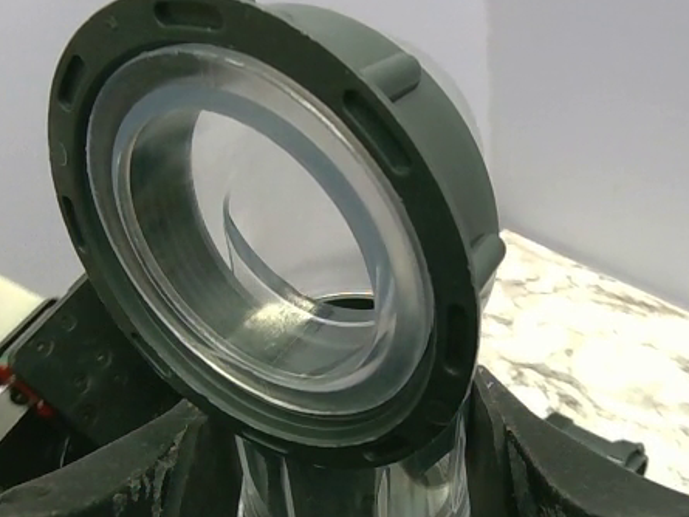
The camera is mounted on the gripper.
Depth reading at the point at (666, 209)? Roughly is fine. Answer: The depth of the point at (666, 209) is 28 inches.
Estimate how far from the lens the point at (674, 200) is. Roughly is fine. Answer: The camera's distance to the point at (674, 200) comes out to 28 inches.
nearer the camera? the point at (54, 455) or the point at (559, 489) Answer: Measured from the camera, the closer of the point at (54, 455) and the point at (559, 489) is the point at (559, 489).
Taking 10 inches as the threshold, is the point at (426, 477) beyond it from the camera? Answer: Nope
The point at (25, 451) is how far from the camera? Roughly is fine. Answer: The point at (25, 451) has a depth from the camera of 6 inches.
What's the camera's distance to the point at (483, 454)? Roughly is fine. Answer: From the lens, the point at (483, 454) is about 4 inches away.
